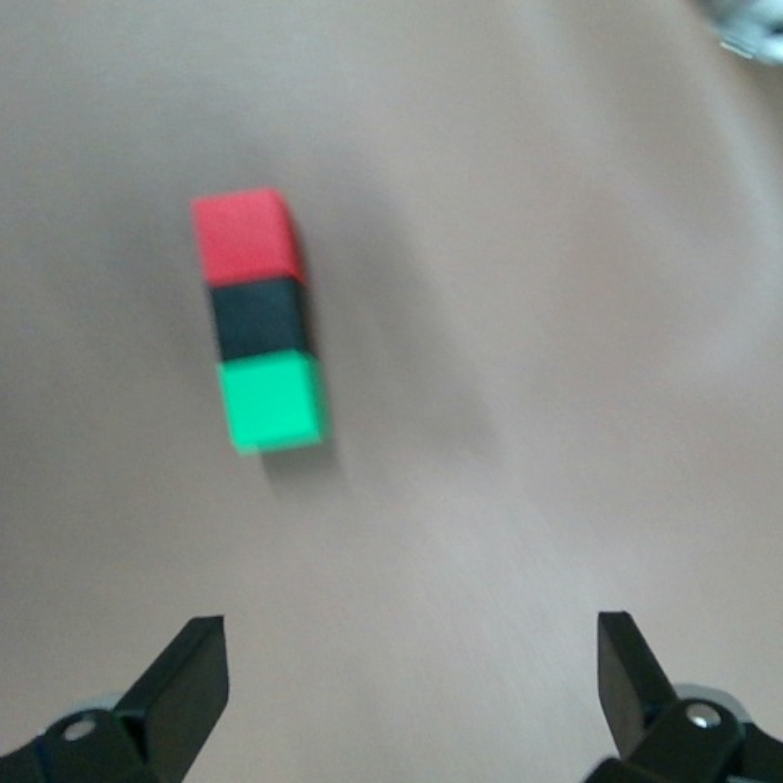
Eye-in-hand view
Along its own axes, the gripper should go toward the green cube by 61 mm to the left and 49 mm up.
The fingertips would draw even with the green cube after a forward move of 99 mm.
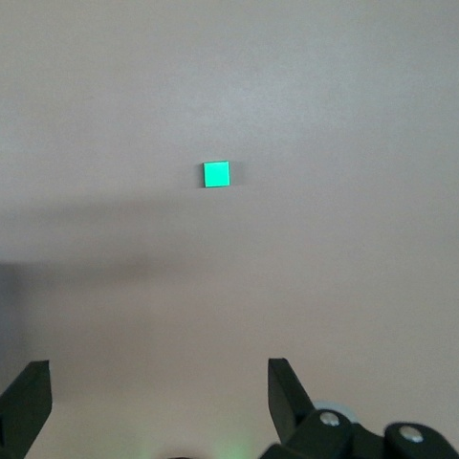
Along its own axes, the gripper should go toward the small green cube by 62 mm to the right and 102 mm up.
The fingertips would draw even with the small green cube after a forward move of 391 mm.
